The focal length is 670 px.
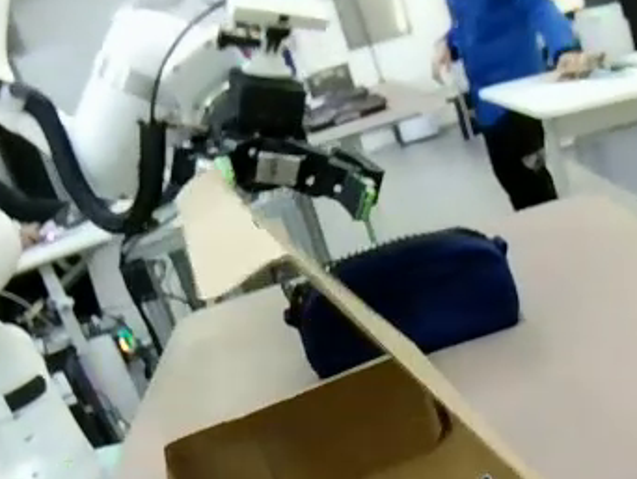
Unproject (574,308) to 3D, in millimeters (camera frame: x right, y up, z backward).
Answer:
(241, -61, -607)

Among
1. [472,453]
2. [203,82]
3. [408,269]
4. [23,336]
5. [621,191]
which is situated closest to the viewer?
[472,453]

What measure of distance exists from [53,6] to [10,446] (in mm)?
5462

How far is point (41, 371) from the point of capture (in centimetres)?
72.7

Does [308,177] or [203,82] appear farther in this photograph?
[203,82]

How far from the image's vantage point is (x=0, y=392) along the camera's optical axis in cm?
67.6

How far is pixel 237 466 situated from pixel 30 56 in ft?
18.886

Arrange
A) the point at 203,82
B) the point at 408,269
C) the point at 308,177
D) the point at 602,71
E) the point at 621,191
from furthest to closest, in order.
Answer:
the point at 621,191 → the point at 602,71 → the point at 408,269 → the point at 203,82 → the point at 308,177

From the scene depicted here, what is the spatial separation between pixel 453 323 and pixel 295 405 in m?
0.228

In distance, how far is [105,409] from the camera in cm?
205.6

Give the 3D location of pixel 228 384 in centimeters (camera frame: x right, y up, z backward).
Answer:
(-9.3, -14.9, -68.5)

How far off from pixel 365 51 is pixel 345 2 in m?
0.453

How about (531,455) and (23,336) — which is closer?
(531,455)

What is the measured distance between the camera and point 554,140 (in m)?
1.564

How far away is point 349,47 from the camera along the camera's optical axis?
18.549 ft

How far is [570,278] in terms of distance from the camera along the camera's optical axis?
0.665 meters

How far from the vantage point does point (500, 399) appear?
51.1cm

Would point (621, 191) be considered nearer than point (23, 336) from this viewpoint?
No

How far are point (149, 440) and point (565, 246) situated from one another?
495mm

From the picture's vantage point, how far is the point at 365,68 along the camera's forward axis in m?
5.712

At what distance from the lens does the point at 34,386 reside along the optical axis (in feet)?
2.321

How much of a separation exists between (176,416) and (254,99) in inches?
13.21

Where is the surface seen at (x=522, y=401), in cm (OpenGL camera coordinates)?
(15.8, -12.2, -49.7)
